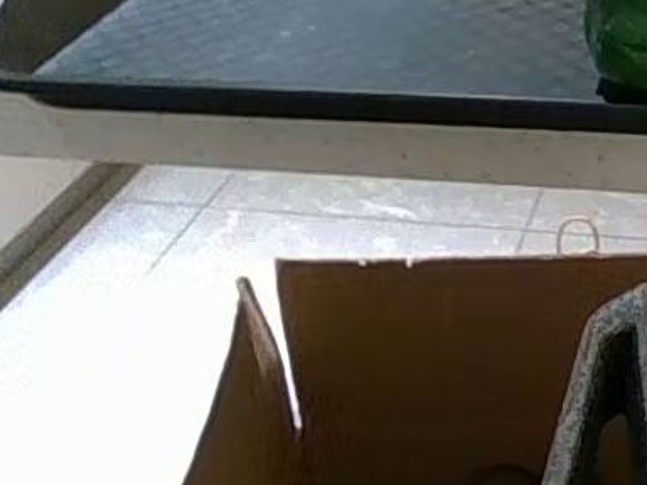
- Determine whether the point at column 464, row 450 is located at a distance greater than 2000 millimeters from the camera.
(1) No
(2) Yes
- (1) No
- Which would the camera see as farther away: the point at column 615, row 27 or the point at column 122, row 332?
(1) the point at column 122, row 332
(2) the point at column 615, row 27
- (1) the point at column 122, row 332
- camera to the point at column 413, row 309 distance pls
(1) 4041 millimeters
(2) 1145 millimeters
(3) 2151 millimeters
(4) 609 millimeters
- (2) 1145 millimeters
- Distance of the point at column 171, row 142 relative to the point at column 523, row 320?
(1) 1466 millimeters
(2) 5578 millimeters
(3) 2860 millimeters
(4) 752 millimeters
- (4) 752 millimeters
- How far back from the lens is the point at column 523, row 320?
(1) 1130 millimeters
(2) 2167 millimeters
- (1) 1130 millimeters
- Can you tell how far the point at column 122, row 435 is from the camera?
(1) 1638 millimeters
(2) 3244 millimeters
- (1) 1638 millimeters
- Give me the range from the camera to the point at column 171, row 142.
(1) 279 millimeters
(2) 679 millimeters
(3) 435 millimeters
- (3) 435 millimeters
